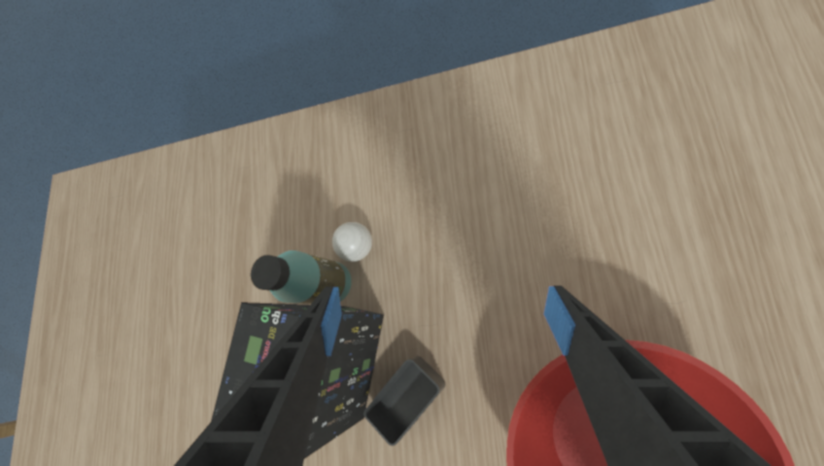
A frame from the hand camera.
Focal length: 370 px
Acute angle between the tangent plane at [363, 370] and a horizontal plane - 90°
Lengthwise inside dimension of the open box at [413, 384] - 6.8cm
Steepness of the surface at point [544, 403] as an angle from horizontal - 58°
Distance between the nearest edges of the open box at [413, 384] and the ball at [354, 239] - 11.5cm
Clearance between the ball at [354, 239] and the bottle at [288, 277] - 0.8cm
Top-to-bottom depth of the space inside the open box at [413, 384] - 2.9cm
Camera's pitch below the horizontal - 70°
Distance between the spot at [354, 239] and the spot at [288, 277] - 8.5cm
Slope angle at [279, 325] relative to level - 0°
